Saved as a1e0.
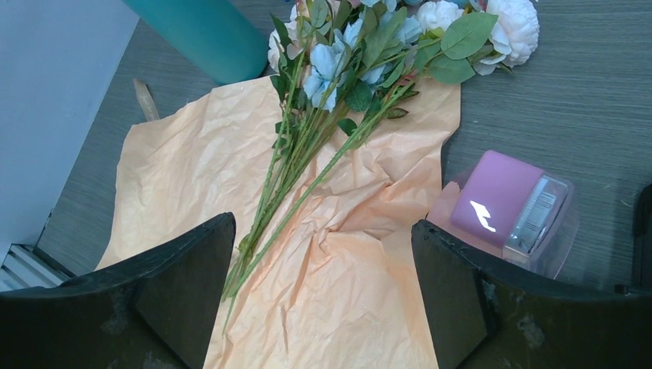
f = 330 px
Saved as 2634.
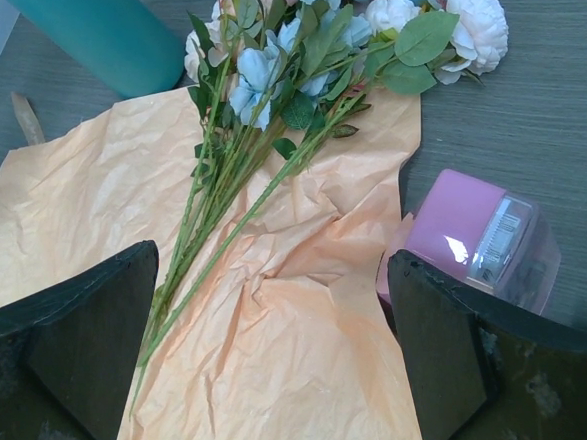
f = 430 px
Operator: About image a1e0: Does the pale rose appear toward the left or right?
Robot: Right.
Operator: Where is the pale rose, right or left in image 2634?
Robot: Right.
